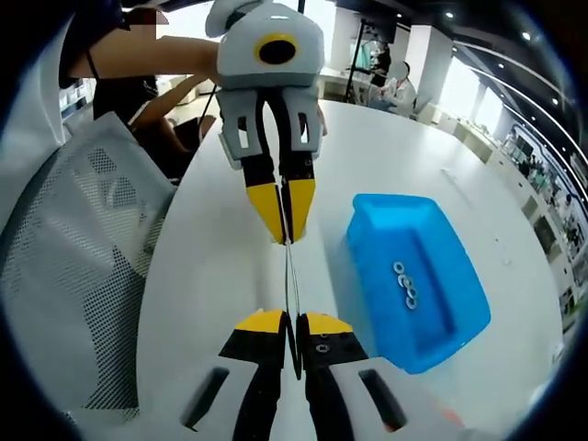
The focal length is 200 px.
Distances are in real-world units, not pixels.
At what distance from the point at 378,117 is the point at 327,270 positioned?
2.185 feet

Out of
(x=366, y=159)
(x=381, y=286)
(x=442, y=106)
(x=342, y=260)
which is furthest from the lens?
(x=442, y=106)

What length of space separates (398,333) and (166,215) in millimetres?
277

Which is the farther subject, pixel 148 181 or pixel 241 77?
pixel 148 181

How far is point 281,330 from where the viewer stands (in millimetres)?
88

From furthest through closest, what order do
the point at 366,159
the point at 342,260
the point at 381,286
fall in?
the point at 366,159 → the point at 342,260 → the point at 381,286

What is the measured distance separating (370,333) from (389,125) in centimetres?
64.4

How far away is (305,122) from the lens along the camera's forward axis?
0.454 ft

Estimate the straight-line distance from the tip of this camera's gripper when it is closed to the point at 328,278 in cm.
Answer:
6.2

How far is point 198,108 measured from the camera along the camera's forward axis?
2656mm

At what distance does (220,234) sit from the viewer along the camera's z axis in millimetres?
202

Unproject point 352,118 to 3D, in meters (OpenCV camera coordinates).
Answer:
(0.179, -0.335, 0.528)

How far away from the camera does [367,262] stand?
0.166 meters

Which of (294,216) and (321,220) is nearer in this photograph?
(294,216)

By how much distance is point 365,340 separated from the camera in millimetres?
142

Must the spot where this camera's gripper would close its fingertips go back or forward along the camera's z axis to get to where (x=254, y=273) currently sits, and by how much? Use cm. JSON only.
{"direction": "forward", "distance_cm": 5.2}

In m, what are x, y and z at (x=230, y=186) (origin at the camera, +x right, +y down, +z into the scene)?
(-0.090, -0.052, 0.255)

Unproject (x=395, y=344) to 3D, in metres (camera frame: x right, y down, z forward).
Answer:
(0.075, 0.090, 0.112)

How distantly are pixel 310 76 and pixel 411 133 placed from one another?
0.615 m

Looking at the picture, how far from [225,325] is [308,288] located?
0.268ft

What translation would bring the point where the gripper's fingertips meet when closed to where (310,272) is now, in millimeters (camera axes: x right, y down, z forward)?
(10, -16, 58)

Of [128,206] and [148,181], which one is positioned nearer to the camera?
[128,206]

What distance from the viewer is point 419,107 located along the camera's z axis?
1.547 metres

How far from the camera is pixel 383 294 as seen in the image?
5.44 inches

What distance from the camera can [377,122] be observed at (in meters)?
0.538

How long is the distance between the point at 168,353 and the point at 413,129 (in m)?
0.896

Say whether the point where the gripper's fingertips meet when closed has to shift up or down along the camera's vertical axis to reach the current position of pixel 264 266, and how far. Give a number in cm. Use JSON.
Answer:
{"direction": "up", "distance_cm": 2.1}
